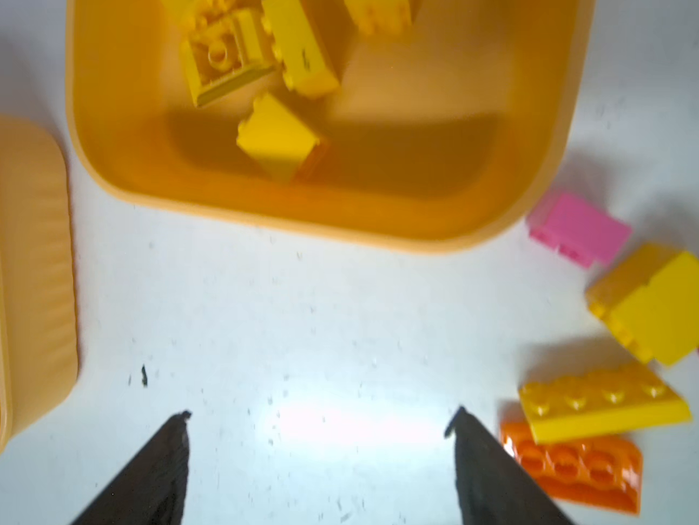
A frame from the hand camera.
Is the target, the pink lego cube at (578, 230), left or right of where the fingers are?
Answer:
right
Is the target, the small yellow plastic cube brick at (661, 302), left or right of where the fingers are?
Answer:
right
What is the remaining forward travel for the fingers to reach the yellow block at (311, 78)?
Answer:
about 5.6 inches
Up or down, and how much, to bring the fingers in line with the pink lego cube at (578, 230) in the wrist camera picture?
Answer:
0.4 inches up
